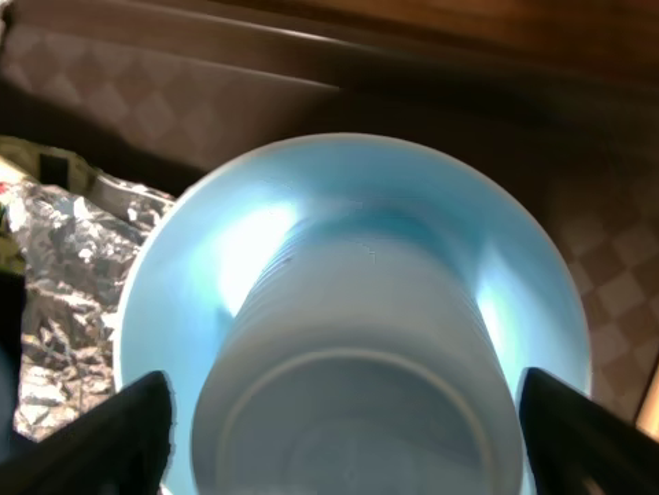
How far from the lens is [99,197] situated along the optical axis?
0.147 m

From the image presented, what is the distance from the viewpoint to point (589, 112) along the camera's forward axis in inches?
5.45

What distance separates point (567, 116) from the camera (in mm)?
141

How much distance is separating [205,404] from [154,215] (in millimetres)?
91

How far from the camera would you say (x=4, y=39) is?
0.512 feet

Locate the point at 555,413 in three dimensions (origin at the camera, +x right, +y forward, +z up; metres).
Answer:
(0.040, 0.079, -0.030)

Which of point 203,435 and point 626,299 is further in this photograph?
point 626,299

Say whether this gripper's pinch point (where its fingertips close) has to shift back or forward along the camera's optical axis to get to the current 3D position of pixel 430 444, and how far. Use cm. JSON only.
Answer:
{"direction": "back", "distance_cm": 2.9}

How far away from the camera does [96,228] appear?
0.489ft

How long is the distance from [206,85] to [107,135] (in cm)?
4.0

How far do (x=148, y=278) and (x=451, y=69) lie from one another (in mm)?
112

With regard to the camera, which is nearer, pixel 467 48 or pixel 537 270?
pixel 537 270

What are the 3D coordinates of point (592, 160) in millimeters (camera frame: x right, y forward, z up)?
(86, 144, 29)

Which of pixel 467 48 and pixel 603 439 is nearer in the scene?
pixel 603 439

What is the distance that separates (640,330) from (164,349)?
156 mm

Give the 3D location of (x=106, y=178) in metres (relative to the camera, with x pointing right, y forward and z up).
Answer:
(-0.073, 0.146, 0.023)

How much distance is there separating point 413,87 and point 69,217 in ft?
0.398

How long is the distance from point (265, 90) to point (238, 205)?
0.055 m

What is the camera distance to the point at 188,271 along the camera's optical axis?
0.125m

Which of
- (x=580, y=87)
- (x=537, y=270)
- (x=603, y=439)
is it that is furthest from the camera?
(x=580, y=87)

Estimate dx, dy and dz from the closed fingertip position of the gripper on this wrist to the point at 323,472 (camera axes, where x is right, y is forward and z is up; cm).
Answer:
(-0.2, -2.7, 0.0)

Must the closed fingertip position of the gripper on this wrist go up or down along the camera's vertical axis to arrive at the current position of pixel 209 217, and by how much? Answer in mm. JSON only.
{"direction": "up", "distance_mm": 42}

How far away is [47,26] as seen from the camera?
0.154 metres

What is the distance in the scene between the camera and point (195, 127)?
0.510 ft

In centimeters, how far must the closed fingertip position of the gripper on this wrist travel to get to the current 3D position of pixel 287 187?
5.4

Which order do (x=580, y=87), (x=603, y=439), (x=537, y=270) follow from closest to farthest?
1. (x=603, y=439)
2. (x=537, y=270)
3. (x=580, y=87)

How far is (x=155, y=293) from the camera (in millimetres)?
121
